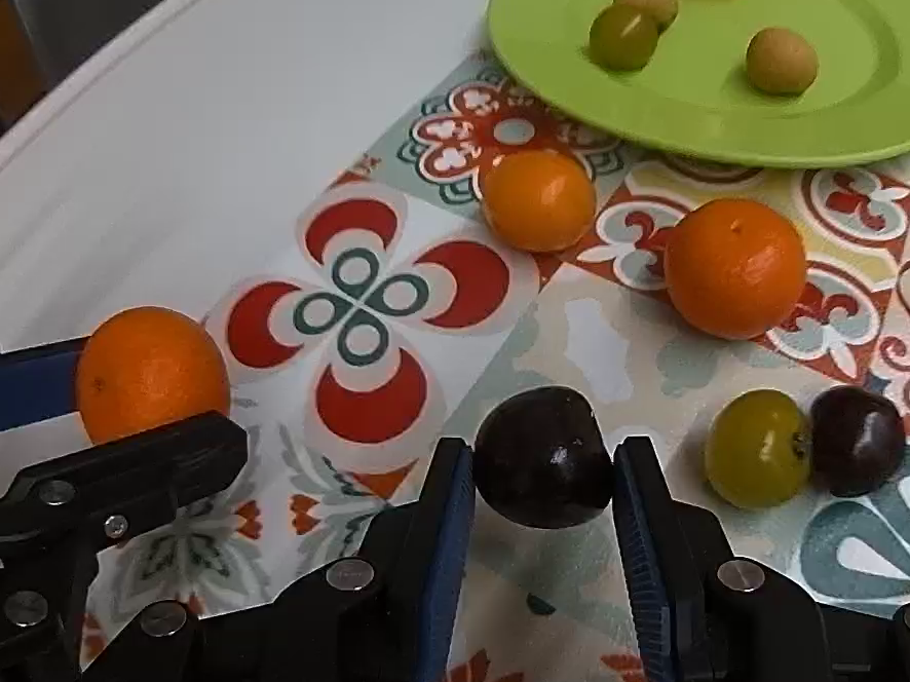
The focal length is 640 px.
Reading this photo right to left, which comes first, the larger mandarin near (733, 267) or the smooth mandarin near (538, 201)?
The larger mandarin.

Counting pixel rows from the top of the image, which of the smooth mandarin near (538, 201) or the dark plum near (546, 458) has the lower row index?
The smooth mandarin.

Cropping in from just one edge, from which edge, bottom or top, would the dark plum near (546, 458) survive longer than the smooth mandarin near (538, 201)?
Top.

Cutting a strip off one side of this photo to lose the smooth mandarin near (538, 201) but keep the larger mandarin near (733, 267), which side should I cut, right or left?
Left.

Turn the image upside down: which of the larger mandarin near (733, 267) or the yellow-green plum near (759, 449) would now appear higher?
The yellow-green plum.

